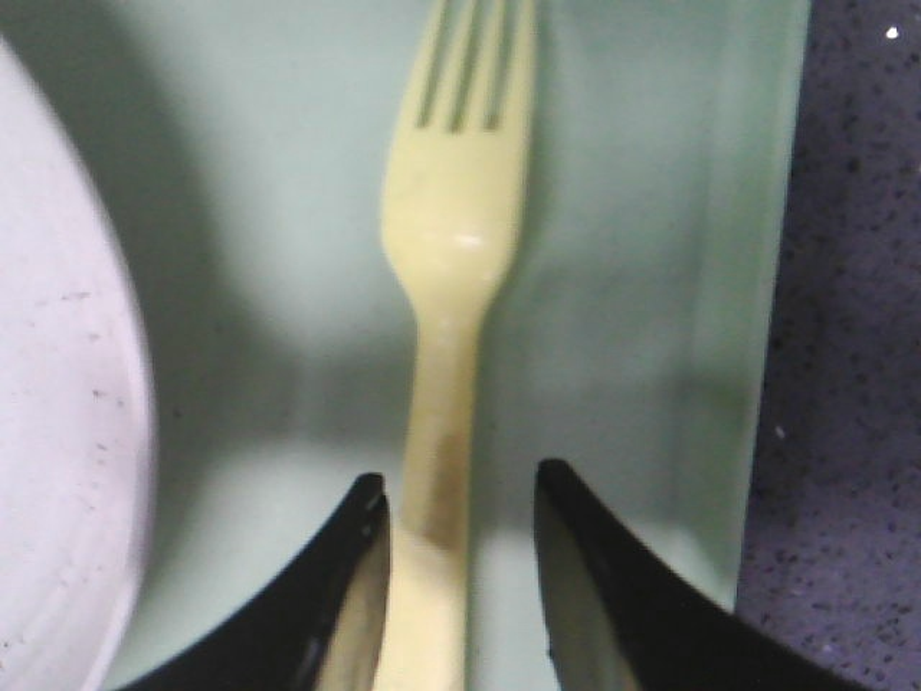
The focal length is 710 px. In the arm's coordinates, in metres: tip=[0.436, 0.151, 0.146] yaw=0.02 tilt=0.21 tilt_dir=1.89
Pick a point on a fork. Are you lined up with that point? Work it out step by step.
Fork: pixel (452, 202)
Where the gripper would land: (480, 468)
Error right in the picture ~ -0.004 m
Error up in the picture ~ 0.053 m
Picture right, in the arm's axes = (cos(yaw), sin(yaw)) = (cos(0.02), sin(0.02)) = (1.000, 0.020)
Picture up, in the arm's axes = (-sin(yaw), cos(yaw)) = (-0.020, 1.000)
Move = error right * picture right + error up * picture up = -0.004 * (1.000, 0.020) + 0.053 * (-0.020, 1.000) = (-0.005, 0.053) m
Goal = tip + move = (0.436, 0.151) + (-0.005, 0.053) = (0.431, 0.204) m
Length of the move = sqrt((-0.005)**2 + 0.053**2) = 0.053 m
Lined up (within 0.02 m)? 0.053 >= 0.02, so no
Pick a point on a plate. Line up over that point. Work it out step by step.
Plate: pixel (75, 382)
Where the gripper would land: (480, 468)
Error right in the picture ~ -0.072 m
Error up in the picture ~ 0.022 m
Picture right, in the arm's axes = (cos(yaw), sin(yaw)) = (cos(0.02), sin(0.02)) = (1.000, 0.020)
Picture up, in the arm's axes = (-sin(yaw), cos(yaw)) = (-0.020, 1.000)
Move = error right * picture right + error up * picture up = -0.072 * (1.000, 0.020) + 0.022 * (-0.020, 1.000) = (-0.072, 0.021) m
Goal = tip + move = (0.436, 0.151) + (-0.072, 0.021) = (0.364, 0.172) m
Length of the move = sqrt((-0.072)**2 + 0.021**2) = 0.075 m
Lined up already (within 0.02 m)? 0.075 >= 0.02, so no
